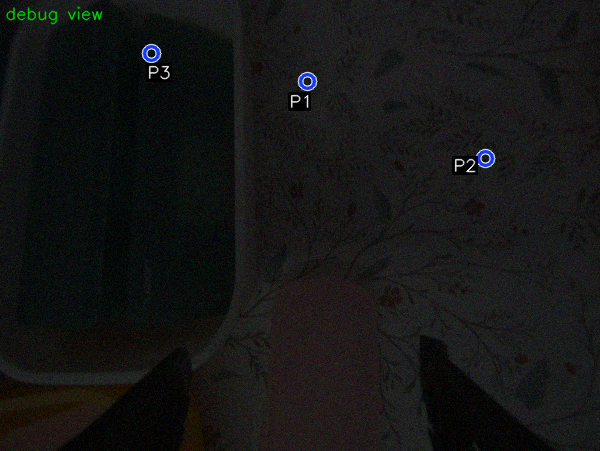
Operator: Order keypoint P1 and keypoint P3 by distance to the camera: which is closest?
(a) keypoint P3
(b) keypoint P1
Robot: a
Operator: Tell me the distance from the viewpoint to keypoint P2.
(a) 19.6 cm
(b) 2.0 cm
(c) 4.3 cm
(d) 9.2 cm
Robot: a
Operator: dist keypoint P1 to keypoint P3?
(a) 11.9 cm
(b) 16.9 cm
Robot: a
